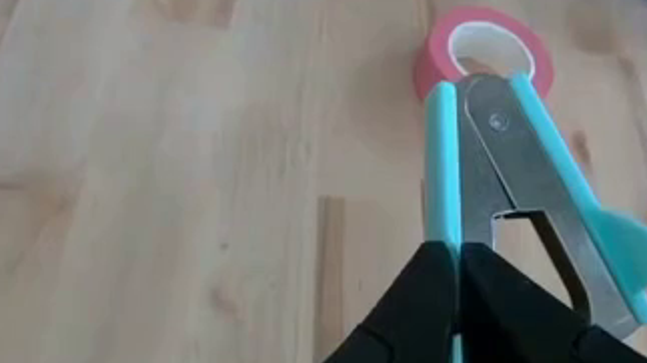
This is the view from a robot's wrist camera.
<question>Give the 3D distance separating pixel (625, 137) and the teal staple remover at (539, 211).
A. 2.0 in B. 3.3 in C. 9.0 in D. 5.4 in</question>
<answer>C</answer>
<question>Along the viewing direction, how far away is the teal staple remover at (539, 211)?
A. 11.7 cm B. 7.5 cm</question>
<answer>A</answer>
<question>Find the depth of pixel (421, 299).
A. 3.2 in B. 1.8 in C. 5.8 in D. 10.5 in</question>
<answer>A</answer>
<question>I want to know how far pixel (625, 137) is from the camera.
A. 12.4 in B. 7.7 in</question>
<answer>A</answer>
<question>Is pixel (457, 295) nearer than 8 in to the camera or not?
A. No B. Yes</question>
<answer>B</answer>
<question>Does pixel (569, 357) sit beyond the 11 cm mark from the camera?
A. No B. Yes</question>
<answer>A</answer>
